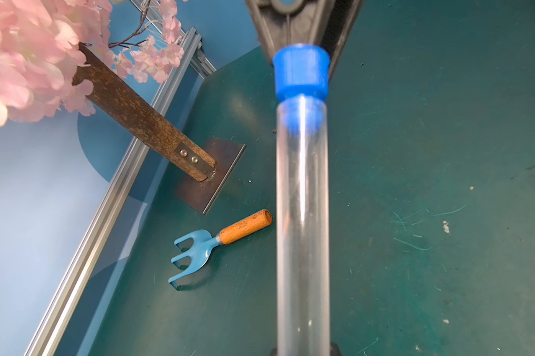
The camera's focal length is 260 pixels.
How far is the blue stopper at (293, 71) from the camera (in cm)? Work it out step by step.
Real span ≈ 1.4 cm
Edges: (274, 72), (327, 71)
Span in pixels = sqrt((327 - 274)^2 + (72 - 71)^2) = 53 px
Distance from the camera = focal length * real span / span in pixels = 260 * 1.4 / 53 = 6.9 cm
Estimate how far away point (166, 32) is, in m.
0.40
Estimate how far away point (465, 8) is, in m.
0.34
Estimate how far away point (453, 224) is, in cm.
23.5
